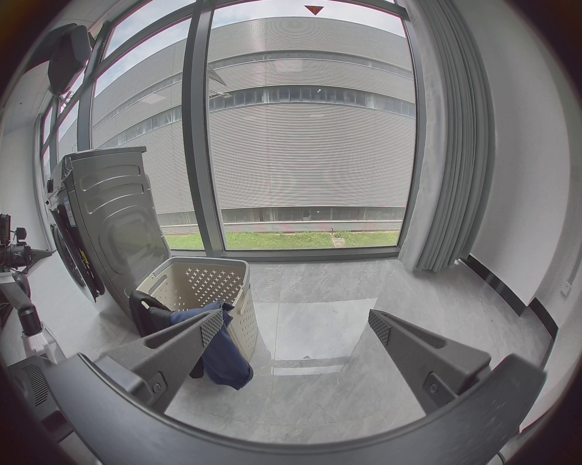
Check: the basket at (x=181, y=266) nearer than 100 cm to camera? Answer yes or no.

Yes.

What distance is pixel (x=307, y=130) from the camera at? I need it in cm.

85.9

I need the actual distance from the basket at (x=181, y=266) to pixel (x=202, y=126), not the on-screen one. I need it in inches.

33.1

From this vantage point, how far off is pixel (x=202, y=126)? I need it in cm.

79.4

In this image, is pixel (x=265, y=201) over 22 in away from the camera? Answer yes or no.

Yes.

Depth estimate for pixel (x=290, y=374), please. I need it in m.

0.461

